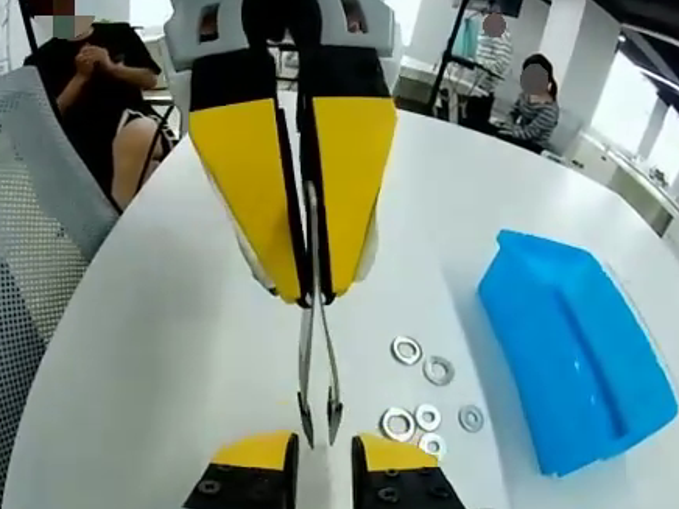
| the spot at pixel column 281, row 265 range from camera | 2.6 inches |
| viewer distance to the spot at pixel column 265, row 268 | 2.6 inches |
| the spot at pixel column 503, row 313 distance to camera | 8.0 inches |
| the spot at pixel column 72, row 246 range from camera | 7.7 inches |
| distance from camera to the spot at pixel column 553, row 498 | 4.6 inches |
